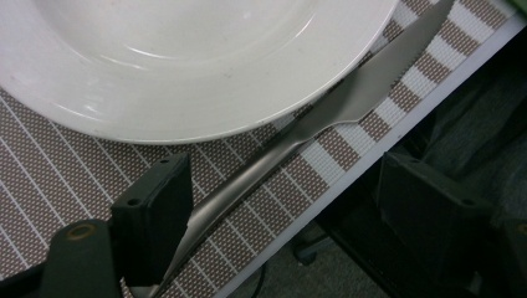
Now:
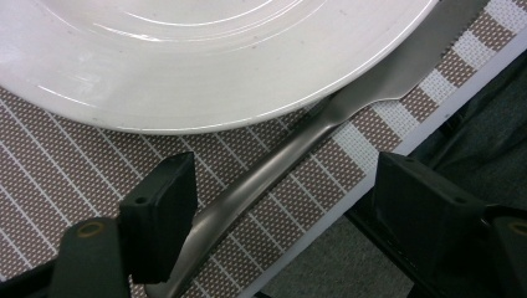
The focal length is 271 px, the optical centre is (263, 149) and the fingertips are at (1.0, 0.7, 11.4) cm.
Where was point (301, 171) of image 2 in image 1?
[272, 182]
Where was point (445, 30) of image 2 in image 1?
[394, 65]
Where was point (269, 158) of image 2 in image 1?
[244, 170]
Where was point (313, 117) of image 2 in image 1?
[283, 135]
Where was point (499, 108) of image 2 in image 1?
[458, 133]
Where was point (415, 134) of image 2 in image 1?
[372, 152]
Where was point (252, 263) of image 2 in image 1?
[228, 265]
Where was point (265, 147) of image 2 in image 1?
[242, 161]
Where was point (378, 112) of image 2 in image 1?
[340, 132]
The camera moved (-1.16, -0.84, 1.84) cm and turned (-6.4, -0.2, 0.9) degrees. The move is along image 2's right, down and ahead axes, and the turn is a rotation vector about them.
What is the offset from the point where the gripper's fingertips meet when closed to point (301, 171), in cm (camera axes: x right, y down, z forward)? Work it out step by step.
In image 1: (272, 182)
Lens distortion: small
Without the rotation = (272, 182) rotated by (6.4, 0.2, -0.9) degrees = (273, 151)
Disparity in x = 273 - 301 = -28 px
Pixels from centre = 273 - 263 = 10 px
Depth = (focal length × move right - pixels from centre × move ahead) / disparity = (271 × (-1.16) - 10 × 1.84) / (-28) = (-314.36 - 18.4) / (-28) = -332.76 / (-28) = 11.9 cm
Right of the camera = (x - centre x) × depth / focal length = (301 - 263) × 11.9 / 271 = 1.7 cm
Down from the camera = (y - centre y) × depth / focal length = (171 - 149) × 11.9 / 271 = 1.0 cm
From the fingertips = (right, down, depth) - fingertips = (1.7, 1.0, 11.9) - (1.0, 0.7, 11.4) = (0.7, 0.3, 0.5) cm
Would closing now pinch that exact spot? yes
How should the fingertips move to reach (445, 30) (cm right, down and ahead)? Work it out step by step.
In image 1: (394, 65)
Lens distortion: small
Without the rotation = (394, 65) rotated by (6.4, 0.2, -0.9) degrees = (399, 28)
Disparity in x = 399 - 445 = -46 px
Pixels from centre = 399 - 263 = 136 px
Depth = (focal length × move right - pixels from centre × move ahead) / disparity = (271 × (-1.16) - 136 × 1.84) / (-46) = (-314.36 - 250.24) / (-46) = -564.6 / (-46) = 12.3 cm
Right of the camera ≈ 8.4 cm
Down from the camera ≈ -5.5 cm
From the fingertips = (right, down, depth) - fingertips = (8.4, -5.5, 12.3) - (1.0, 0.7, 11.4) = (7.4, -6.2, 0.9) cm
Would closing now pinch that exact spot? no
